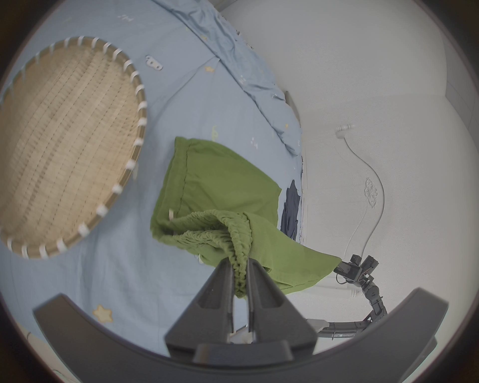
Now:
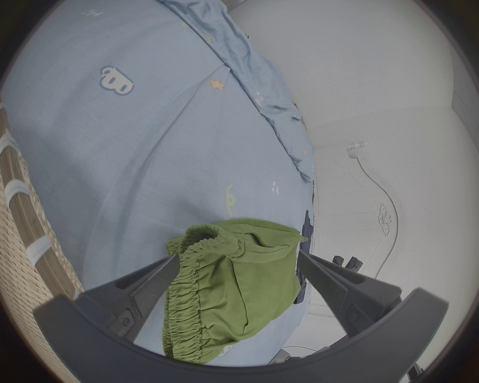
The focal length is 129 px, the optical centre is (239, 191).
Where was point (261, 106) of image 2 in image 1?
[243, 85]
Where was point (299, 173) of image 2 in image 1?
[284, 145]
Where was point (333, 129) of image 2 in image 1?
[323, 114]
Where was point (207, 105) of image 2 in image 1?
[202, 80]
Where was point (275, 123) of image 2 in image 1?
[256, 98]
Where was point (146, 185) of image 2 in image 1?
[168, 110]
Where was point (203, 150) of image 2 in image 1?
[199, 102]
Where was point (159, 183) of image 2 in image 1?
[174, 110]
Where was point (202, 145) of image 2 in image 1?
[198, 100]
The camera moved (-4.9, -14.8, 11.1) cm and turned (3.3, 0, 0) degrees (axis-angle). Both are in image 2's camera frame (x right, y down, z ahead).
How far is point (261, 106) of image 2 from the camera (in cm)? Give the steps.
Same point in image 1: (243, 85)
Lens distortion: too large to triangulate
Depth ≈ 35.5 cm
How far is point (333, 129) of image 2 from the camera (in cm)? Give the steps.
Same point in image 1: (323, 114)
Lens distortion: too large to triangulate
Depth ≈ 117.5 cm
